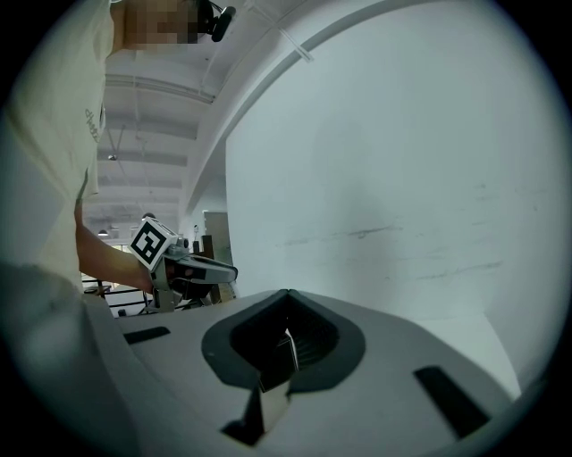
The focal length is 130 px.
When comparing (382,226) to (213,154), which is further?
(213,154)

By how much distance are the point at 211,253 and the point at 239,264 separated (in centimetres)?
119.7

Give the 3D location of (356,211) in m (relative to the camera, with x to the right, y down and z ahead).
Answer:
(0.217, -0.050, 0.396)

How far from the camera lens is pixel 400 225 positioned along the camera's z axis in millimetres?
306

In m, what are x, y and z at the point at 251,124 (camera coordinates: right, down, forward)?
(-0.255, -0.739, 0.818)

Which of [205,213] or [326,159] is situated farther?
[205,213]

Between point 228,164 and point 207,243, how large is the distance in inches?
50.64

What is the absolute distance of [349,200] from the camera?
1.342 feet

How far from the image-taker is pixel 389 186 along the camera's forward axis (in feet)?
1.060

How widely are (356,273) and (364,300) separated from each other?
0.095 metres

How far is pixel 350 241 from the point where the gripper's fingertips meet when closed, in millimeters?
372

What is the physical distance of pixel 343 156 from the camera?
41.1 cm

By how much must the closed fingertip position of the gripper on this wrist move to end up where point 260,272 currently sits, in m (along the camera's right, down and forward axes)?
(-0.149, 0.218, 0.660)

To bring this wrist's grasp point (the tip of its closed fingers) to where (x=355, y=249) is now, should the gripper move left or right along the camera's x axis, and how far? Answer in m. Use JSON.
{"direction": "right", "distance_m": 0.225}

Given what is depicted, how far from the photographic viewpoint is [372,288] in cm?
35.7

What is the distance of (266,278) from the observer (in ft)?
2.384

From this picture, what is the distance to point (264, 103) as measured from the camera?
0.717 meters

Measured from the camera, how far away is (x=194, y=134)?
232.1 cm

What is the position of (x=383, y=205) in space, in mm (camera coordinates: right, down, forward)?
(279, -61, 338)

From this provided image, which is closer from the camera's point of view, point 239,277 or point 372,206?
point 372,206

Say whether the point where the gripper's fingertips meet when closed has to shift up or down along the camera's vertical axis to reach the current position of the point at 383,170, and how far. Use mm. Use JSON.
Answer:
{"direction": "up", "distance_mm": 217}

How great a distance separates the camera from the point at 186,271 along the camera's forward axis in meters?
0.192

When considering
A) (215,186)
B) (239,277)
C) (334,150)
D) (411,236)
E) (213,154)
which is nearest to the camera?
(411,236)

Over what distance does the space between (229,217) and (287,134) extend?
768 mm

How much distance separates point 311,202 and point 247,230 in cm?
50.9

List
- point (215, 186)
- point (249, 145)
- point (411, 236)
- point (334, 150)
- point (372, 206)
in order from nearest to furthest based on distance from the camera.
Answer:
point (411, 236), point (372, 206), point (334, 150), point (249, 145), point (215, 186)

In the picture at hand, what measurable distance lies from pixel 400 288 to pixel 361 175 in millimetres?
360
